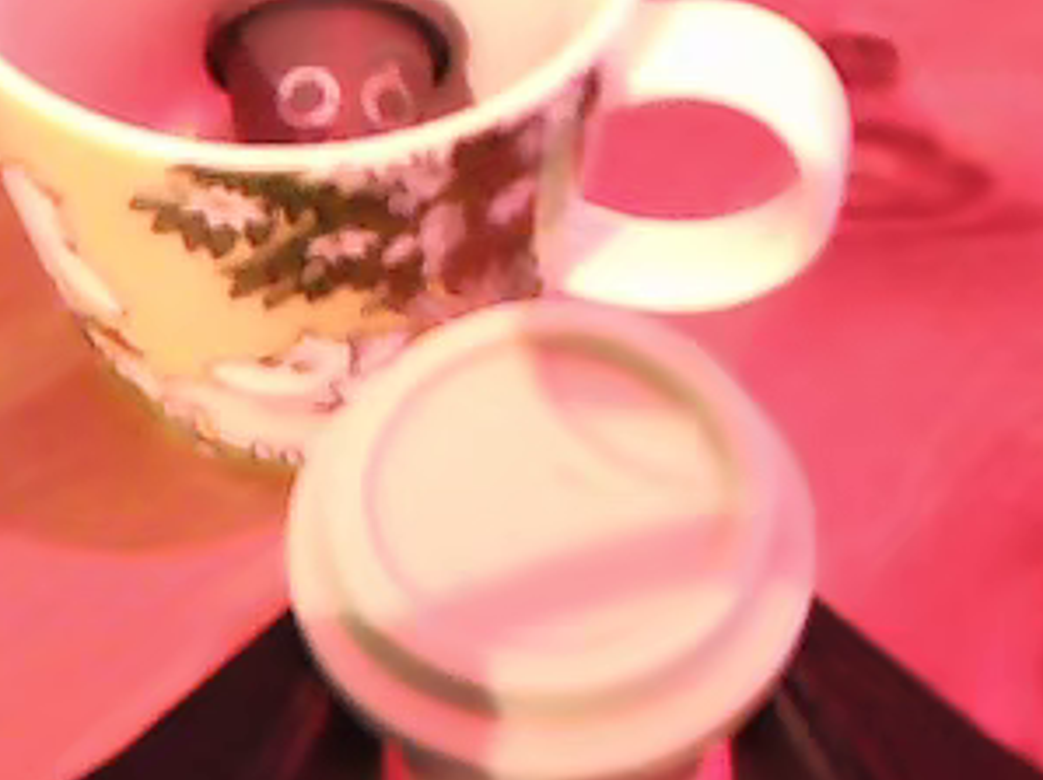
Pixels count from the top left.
Quick one: tapping the pale capsule at [551, 529] to move it farther from the dark capsule at [337, 57]. right or left side, as seen in the image?
left
Which of the pale capsule at [551, 529] or the dark capsule at [337, 57] could be slid right, as the camera sees it, without getting any closer to the other?
the pale capsule
Would the pale capsule at [551, 529] need a longer hook than the dark capsule at [337, 57] to pull it in to the camera?
no
Under the convention that brightness falls off with distance from the lens in a depth image, which object shows up more brightly, the dark capsule at [337, 57] or the pale capsule at [551, 529]?
the pale capsule
